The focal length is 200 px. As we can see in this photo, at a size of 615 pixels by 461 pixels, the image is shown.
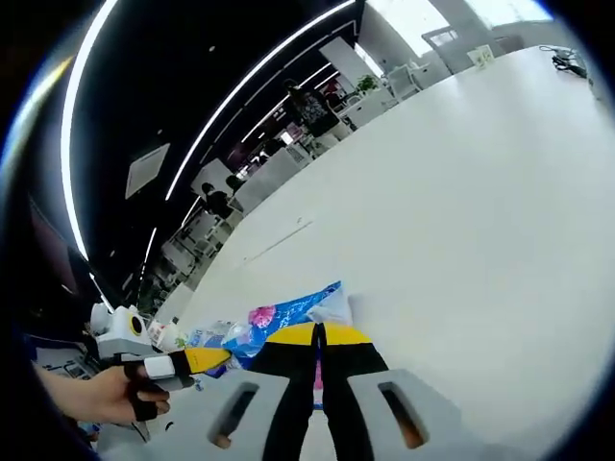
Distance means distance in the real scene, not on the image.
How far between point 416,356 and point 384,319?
42 millimetres

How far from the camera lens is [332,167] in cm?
56.7

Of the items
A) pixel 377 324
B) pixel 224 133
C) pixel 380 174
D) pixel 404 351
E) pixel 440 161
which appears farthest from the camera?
pixel 224 133

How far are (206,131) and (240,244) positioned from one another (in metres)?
3.999

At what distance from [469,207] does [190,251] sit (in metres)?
5.531

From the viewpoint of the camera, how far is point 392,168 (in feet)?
0.988

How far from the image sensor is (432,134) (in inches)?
11.11

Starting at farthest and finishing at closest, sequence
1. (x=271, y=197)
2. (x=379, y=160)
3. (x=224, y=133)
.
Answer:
(x=224, y=133)
(x=271, y=197)
(x=379, y=160)

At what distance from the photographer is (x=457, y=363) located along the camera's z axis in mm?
75

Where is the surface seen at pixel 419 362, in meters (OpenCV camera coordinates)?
(0.063, 0.079, 0.093)

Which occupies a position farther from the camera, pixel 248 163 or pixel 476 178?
pixel 248 163

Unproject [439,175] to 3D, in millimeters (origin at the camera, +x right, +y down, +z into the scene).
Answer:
(147, -71, 203)

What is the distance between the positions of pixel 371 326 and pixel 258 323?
118 millimetres

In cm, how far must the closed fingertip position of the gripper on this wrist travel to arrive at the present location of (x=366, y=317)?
3.8

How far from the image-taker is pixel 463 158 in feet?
0.613

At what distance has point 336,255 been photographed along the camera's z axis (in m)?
0.242

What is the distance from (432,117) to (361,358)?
18.36 inches

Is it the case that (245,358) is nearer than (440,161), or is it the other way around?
(245,358)

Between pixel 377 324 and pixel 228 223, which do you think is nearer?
pixel 377 324

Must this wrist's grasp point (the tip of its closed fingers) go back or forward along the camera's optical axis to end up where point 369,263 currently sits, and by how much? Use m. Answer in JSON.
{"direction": "forward", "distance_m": 0.065}

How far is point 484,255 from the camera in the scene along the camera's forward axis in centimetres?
10.6

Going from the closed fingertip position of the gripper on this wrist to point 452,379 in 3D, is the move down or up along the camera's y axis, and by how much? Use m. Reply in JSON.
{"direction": "down", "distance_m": 0.025}

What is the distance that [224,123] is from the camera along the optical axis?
4.148m

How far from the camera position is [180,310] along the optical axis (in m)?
1.662

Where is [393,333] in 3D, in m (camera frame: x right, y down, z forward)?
(0.054, 0.070, 0.122)

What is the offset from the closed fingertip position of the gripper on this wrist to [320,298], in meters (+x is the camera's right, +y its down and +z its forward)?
(-0.008, 0.000, 0.041)

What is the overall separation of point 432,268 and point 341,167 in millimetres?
416
